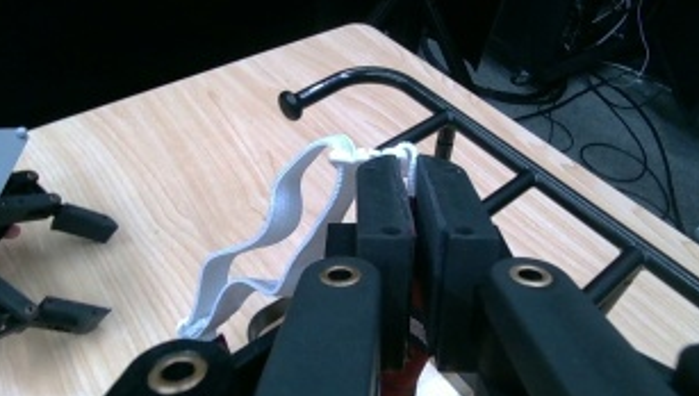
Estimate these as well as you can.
Say the depth of the surface at <645, 333>.
A. 111.3 cm
B. 34.8 cm
C. 62.2 cm
Answer: B
Say the depth of the surface at <48, 278>.
A. 16.5 cm
B. 36.2 cm
Answer: B
Say the depth of the surface at <288, 385>.
A. 2.3 cm
B. 5.4 cm
C. 1.5 cm
D. 3.5 cm
Answer: B
Say the depth of the surface at <99, 365>.
A. 15.6 cm
B. 65.9 cm
C. 32.1 cm
D. 7.6 cm
Answer: C
Say the depth of the surface at <461, 308>.
A. 4.8 cm
B. 13.8 cm
C. 8.1 cm
Answer: C
Say the depth of the surface at <543, 42>.
A. 148.9 cm
B. 95.0 cm
Answer: A
Depth to the surface at <344, 301>, please.
A. 11.4 cm
B. 6.8 cm
Answer: B
